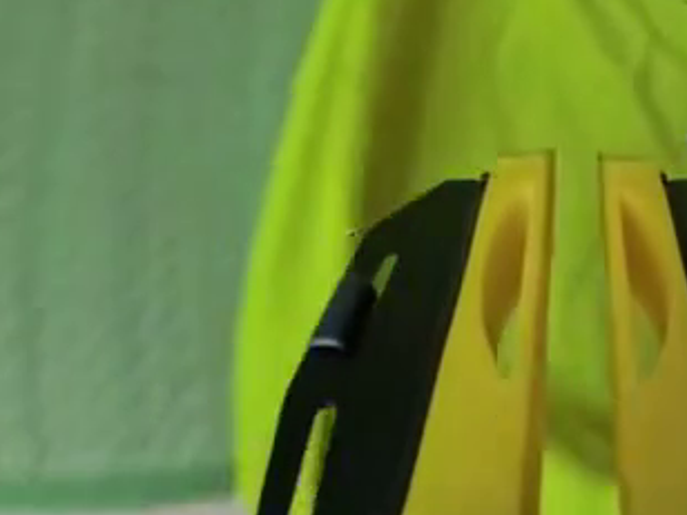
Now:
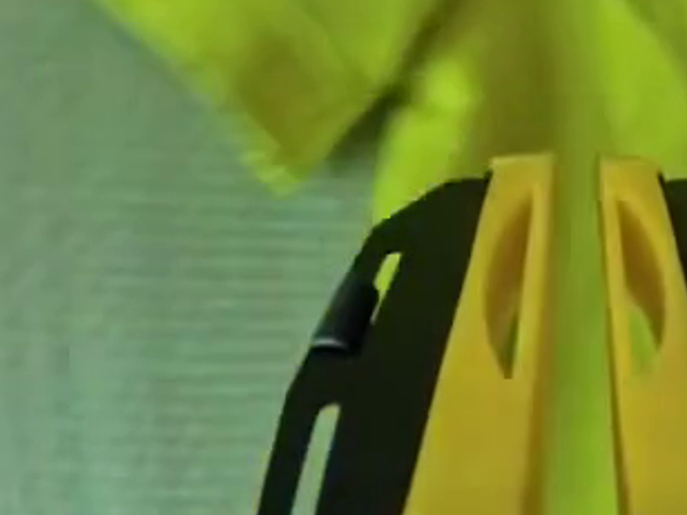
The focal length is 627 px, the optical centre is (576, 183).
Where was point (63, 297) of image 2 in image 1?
[56, 7]
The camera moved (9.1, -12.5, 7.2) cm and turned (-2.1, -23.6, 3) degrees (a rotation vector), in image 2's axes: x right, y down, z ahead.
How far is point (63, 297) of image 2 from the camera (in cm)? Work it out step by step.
Same point in image 1: (56, 7)
Lens distortion: too large to triangulate
Depth: about 21.2 cm
